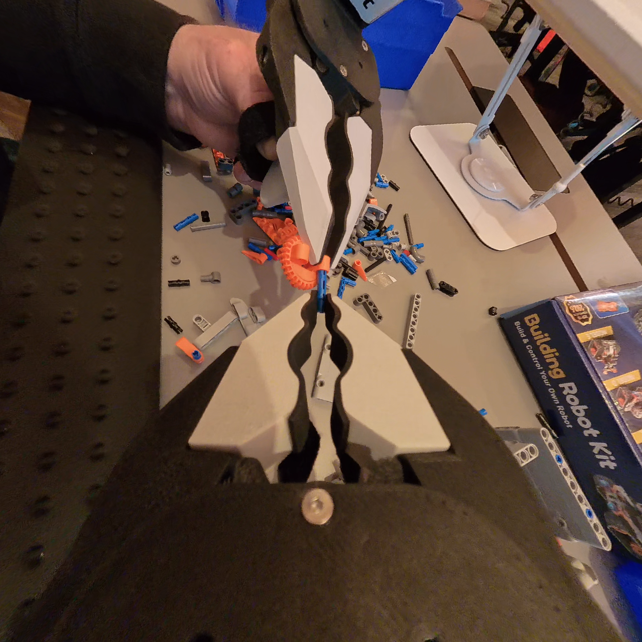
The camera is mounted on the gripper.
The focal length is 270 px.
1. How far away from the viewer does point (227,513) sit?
Roughly 4.8 cm
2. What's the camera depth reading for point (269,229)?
Roughly 26.3 cm
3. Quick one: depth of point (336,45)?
Roughly 15.3 cm
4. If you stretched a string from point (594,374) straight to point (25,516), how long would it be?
Roughly 40.1 cm
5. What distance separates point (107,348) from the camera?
Roughly 17.7 cm
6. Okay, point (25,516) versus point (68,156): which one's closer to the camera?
Point (25,516)
